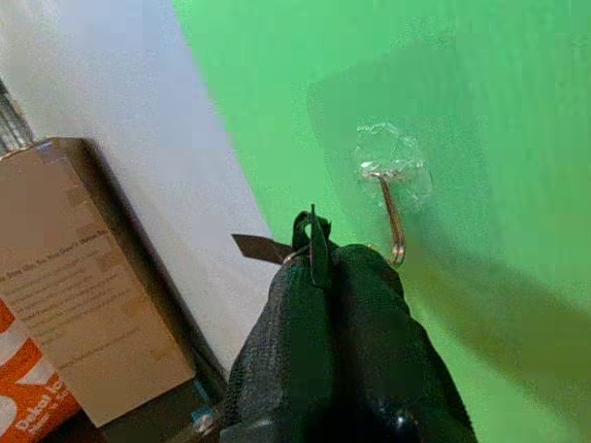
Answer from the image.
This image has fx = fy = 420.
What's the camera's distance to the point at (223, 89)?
6.7 in
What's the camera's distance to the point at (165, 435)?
20.8 in
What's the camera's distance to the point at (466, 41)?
3.0 in
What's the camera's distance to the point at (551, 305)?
3.5 in
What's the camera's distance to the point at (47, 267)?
21.0 in
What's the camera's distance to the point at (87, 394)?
22.7 in
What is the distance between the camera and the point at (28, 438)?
23.3 in
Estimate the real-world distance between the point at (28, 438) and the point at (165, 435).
9.3 in
